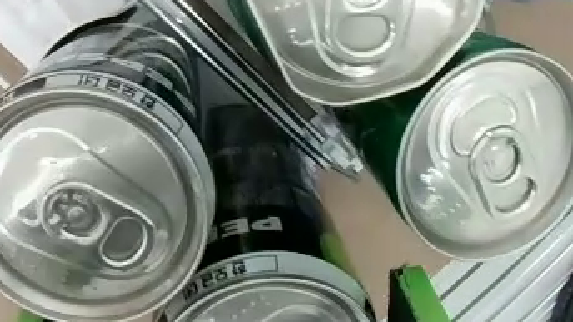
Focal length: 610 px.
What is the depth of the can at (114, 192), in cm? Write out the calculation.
Actual size ≈ 5.2 cm
Edges: (11, 89), (192, 270)
Apparent size = √((192 - 11)² + (270 - 89)²) = 256 px
Distance from the camera = focal length · actual size / apparent size = 610 · 5.2 / 256 = 12.4 cm
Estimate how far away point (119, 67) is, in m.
0.124
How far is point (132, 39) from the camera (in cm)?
16.4
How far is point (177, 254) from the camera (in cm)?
12.0
